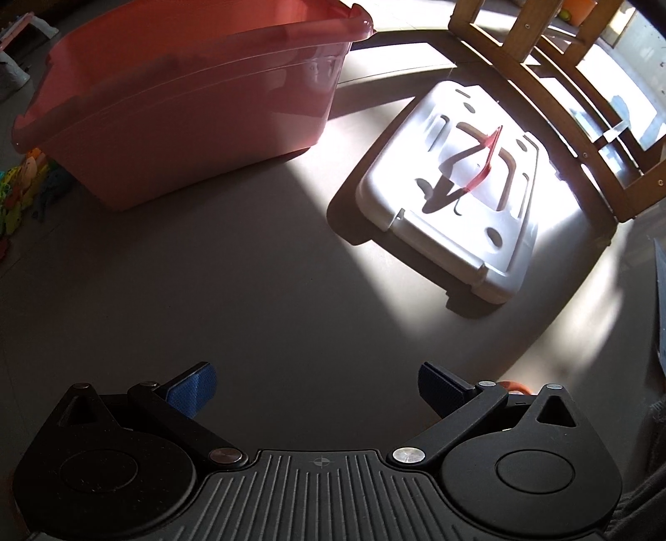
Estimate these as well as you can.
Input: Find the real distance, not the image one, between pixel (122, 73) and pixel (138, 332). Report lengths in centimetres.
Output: around 20.6 centimetres
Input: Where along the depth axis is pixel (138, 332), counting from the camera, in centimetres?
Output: around 24.0 centimetres
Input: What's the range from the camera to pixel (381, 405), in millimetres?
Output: around 241 millimetres
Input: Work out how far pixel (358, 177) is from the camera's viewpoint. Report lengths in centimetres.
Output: around 29.5 centimetres
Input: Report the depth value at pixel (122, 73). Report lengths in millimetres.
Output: around 119 millimetres
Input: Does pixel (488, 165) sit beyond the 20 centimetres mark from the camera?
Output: yep
